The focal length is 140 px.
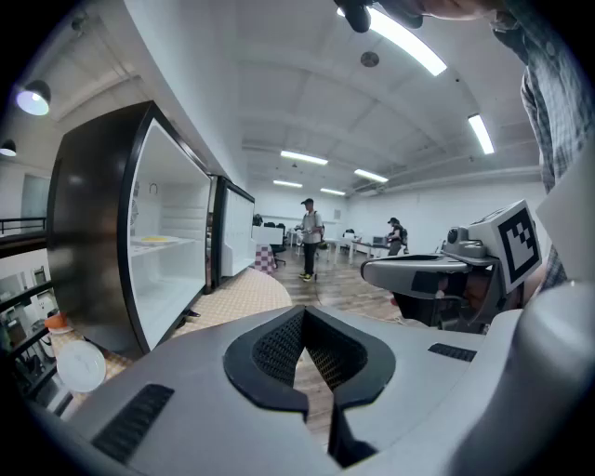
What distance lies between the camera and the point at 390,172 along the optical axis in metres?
4.42

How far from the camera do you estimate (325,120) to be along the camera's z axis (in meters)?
2.62

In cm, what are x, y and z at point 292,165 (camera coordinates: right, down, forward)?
(-29.6, -238.8, 450.3)

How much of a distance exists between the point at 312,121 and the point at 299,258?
12.071 ft

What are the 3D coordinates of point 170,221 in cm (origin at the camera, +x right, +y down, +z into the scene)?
(-50.8, -5.5, 43.2)

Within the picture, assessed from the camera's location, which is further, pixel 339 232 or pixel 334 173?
pixel 339 232

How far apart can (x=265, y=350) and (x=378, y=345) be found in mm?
55

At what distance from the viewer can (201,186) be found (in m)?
0.46

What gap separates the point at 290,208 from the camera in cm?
586.3

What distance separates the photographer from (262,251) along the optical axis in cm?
185.5

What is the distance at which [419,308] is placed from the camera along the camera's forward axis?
118mm

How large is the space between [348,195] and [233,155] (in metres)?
4.76

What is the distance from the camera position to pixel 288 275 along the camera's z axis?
2.84 metres

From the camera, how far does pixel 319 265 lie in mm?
3796

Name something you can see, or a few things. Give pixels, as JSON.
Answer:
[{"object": "plate", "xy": [155, 240]}]

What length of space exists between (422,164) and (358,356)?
5.44m

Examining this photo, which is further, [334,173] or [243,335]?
[334,173]

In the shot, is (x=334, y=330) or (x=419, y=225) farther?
(x=419, y=225)
